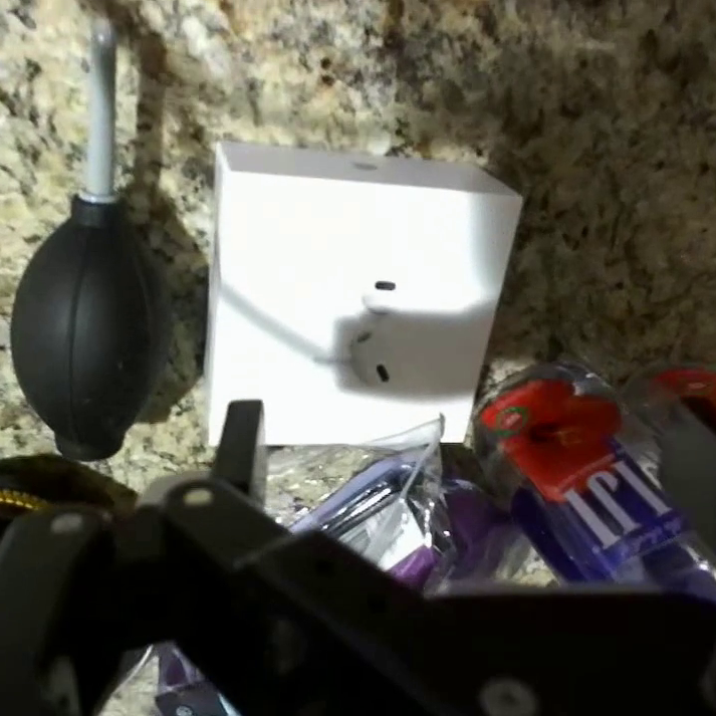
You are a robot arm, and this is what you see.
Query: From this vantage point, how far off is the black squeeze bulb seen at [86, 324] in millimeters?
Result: I'd say 238 mm.
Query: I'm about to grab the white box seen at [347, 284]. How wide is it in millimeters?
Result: It's about 103 mm across.
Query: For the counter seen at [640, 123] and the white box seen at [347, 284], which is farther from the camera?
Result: The counter is deeper.
